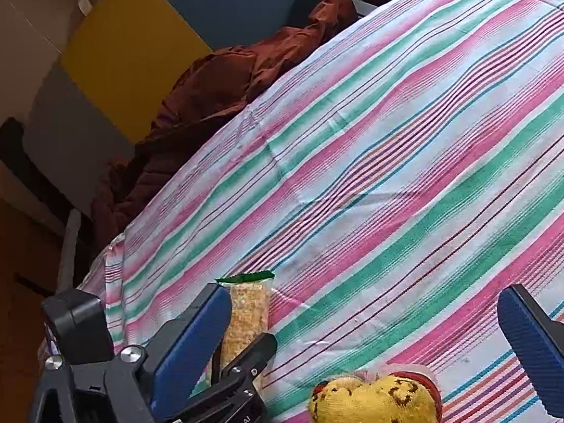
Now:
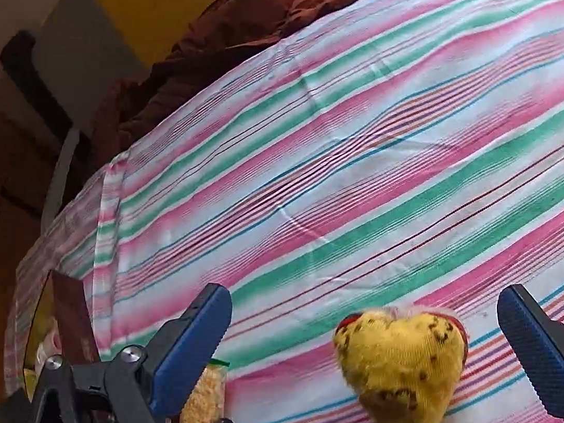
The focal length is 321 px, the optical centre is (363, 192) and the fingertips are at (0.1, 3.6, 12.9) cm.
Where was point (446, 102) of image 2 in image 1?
[404, 146]
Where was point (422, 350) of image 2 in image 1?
[382, 415]
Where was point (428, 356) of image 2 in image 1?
[390, 420]
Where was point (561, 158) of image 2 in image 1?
[529, 180]
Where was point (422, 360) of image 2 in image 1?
out of view
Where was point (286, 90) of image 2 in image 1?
[254, 158]
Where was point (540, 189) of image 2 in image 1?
[510, 219]
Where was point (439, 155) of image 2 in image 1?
[403, 204]
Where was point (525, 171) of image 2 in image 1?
[492, 204]
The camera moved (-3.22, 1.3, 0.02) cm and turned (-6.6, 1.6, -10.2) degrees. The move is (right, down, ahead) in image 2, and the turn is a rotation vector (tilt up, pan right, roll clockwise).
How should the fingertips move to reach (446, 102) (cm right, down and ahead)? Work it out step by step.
In image 1: (404, 146)
Lens distortion: too large to triangulate
Depth ≈ 24.1 cm
Right of the camera ≈ 6.6 cm
Down from the camera ≈ -7.1 cm
From the fingertips = (right, down, depth) − fingertips = (6.6, -7.1, 24.1) − (0.1, 3.6, 12.9) = (6.5, -10.7, 11.2) cm
Would the fingertips close on that exact spot? no
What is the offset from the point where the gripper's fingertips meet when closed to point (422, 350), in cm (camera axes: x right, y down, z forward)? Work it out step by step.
In image 1: (382, 415)
Lens distortion: too large to triangulate
Depth ≈ 11.1 cm
Right of the camera ≈ 2.2 cm
Down from the camera ≈ 6.1 cm
From the fingertips = (right, down, depth) − fingertips = (2.2, 6.1, 11.1) − (0.1, 3.6, 12.9) = (2.1, 2.5, -1.8) cm
Would the fingertips close on that exact spot? no
